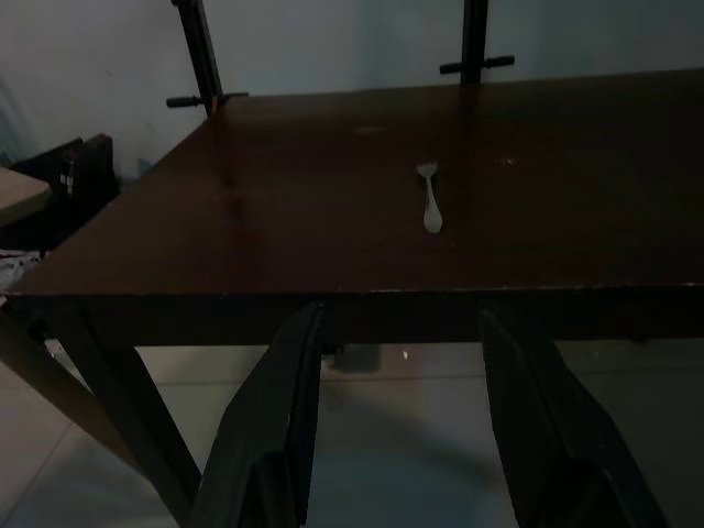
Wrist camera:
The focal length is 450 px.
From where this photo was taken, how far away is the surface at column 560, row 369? roughly 8.0 cm
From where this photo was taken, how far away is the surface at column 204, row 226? roughly 44.9 cm
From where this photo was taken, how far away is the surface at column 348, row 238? roughly 39.9 cm
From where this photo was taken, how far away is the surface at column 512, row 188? roughly 45.2 cm
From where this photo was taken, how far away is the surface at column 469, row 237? roughly 38.1 cm
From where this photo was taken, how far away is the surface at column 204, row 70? roughly 130.7 cm
